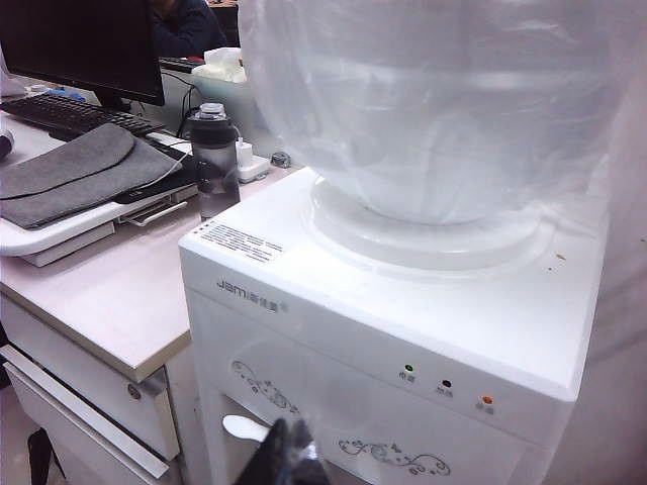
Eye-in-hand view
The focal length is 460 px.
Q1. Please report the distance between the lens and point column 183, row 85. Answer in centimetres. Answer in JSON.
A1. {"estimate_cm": 109}

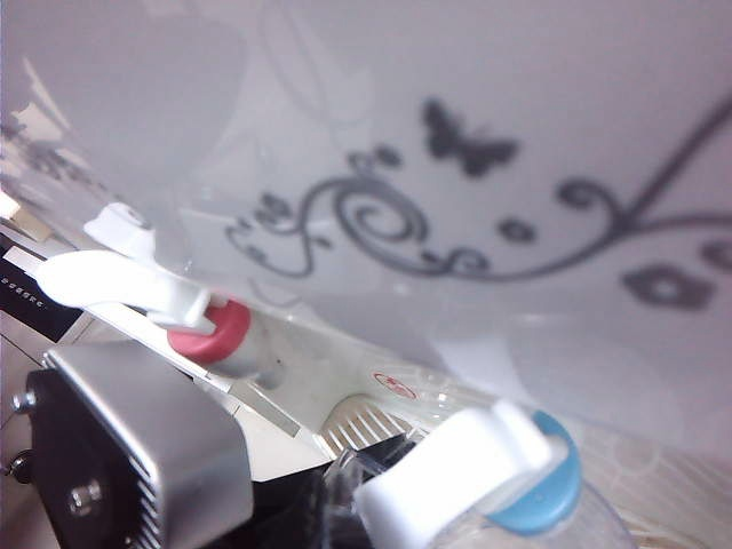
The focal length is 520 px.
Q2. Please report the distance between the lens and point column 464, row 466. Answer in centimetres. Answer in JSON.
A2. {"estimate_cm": 9}

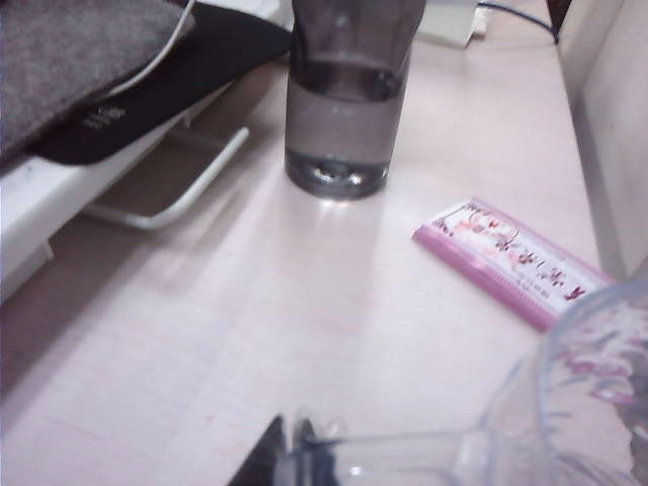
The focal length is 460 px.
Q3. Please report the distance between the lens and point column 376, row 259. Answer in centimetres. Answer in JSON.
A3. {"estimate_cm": 26}

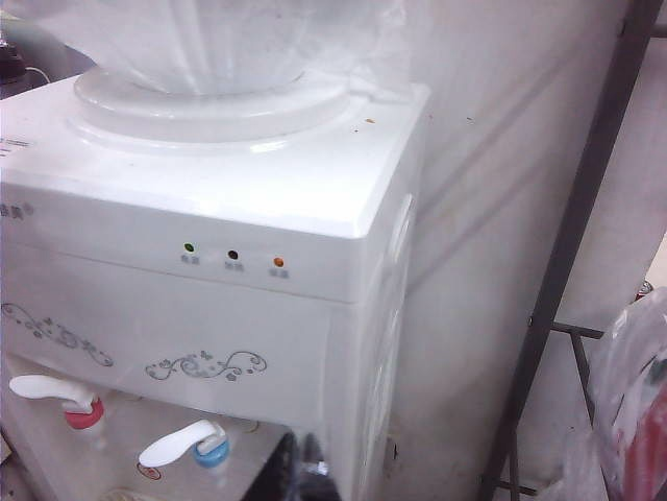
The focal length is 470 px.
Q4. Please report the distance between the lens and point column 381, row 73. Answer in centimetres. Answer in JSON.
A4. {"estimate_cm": 36}

